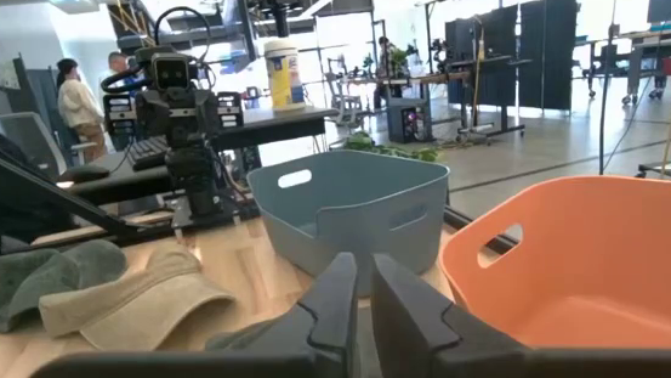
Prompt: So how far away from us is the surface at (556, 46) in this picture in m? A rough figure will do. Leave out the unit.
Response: 4.4

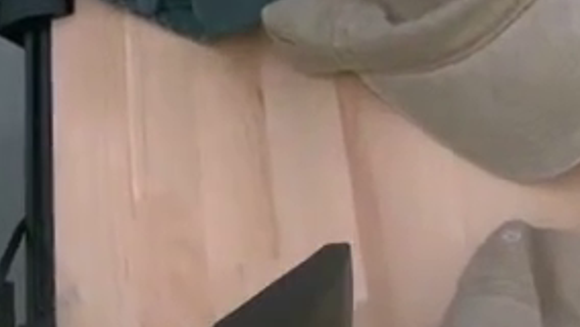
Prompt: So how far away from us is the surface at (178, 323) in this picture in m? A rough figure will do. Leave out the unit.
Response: 0.4

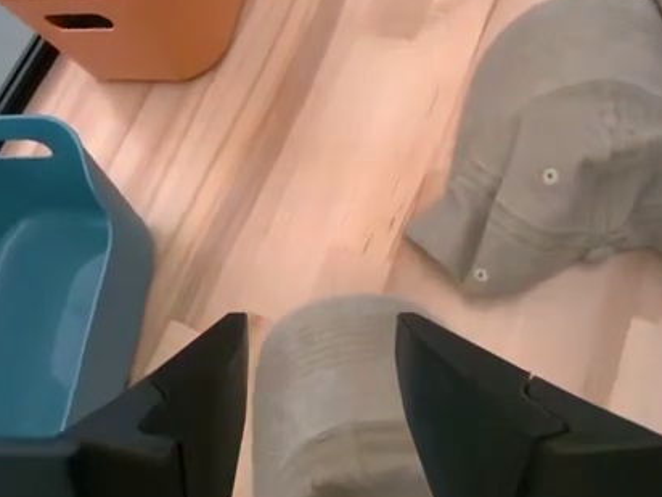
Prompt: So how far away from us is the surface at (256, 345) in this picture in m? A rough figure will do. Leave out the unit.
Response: 0.3

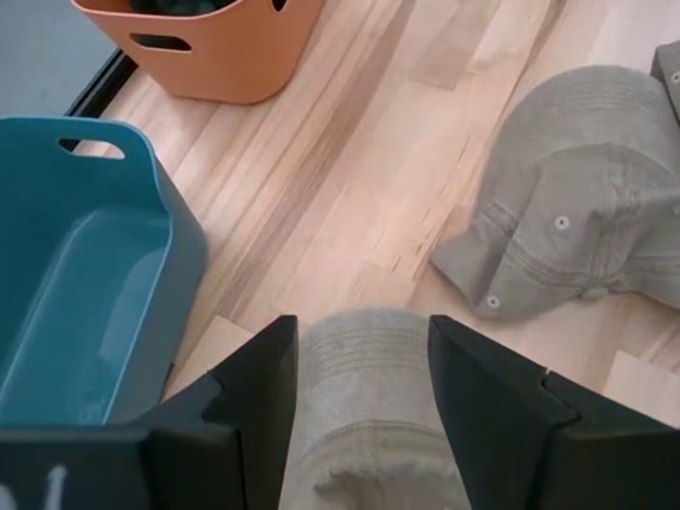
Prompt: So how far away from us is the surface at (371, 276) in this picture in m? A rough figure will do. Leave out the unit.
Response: 0.4

